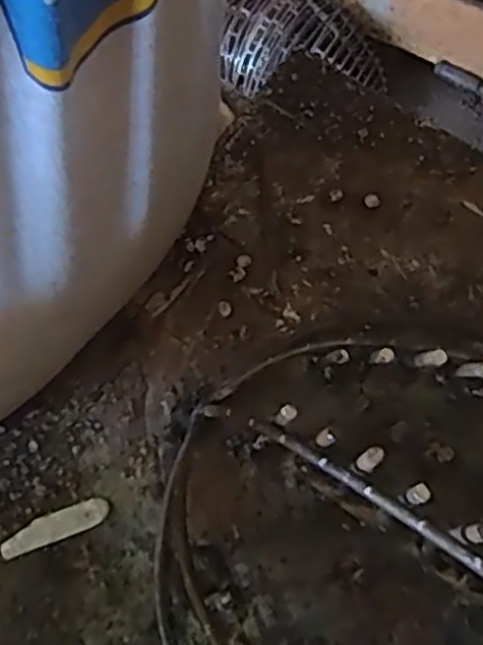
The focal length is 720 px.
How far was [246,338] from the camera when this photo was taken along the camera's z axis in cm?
37.5

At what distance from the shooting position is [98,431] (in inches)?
14.44

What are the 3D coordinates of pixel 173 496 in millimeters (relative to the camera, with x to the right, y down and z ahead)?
(-32, 80, 359)

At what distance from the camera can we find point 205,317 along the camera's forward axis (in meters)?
0.38

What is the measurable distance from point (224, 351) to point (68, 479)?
95 mm

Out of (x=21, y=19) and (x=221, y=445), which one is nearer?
(x=21, y=19)

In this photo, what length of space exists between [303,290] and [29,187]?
17.7cm

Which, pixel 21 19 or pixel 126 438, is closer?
pixel 21 19

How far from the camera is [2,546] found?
0.35 meters

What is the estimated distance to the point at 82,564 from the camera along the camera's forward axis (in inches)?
13.85

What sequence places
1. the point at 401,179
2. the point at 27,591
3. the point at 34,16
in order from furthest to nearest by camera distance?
the point at 401,179 > the point at 27,591 > the point at 34,16

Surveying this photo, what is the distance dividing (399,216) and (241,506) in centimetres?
17.0

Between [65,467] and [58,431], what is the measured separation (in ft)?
0.06

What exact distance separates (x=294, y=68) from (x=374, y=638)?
0.30 meters

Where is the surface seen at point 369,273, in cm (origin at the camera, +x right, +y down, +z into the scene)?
(6.8, -2.8, 38.0)

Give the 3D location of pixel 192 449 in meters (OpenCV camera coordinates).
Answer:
(-0.023, 0.059, 0.362)

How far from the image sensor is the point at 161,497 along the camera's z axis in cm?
35.9

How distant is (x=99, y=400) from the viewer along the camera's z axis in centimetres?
37.0

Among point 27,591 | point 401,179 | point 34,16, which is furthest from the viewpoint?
point 401,179

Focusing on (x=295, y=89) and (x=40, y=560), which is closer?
(x=40, y=560)

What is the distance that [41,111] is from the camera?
21.7cm

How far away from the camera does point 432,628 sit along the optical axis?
0.34m

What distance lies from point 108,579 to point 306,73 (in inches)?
11.27
